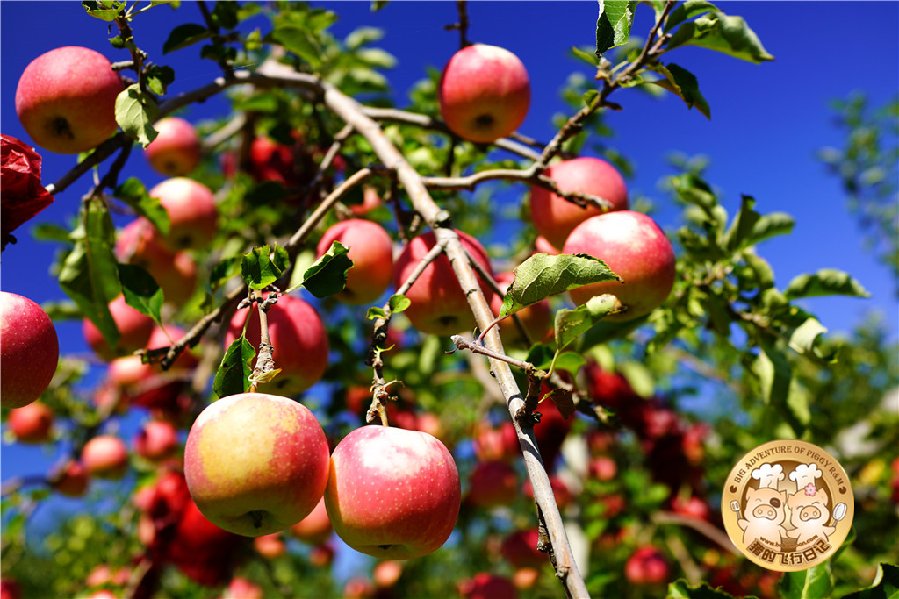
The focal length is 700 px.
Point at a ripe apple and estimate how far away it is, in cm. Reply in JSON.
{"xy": [256, 463], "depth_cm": 37.8}
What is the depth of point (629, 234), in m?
0.510
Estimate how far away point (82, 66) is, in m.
0.525
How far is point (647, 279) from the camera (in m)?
0.512
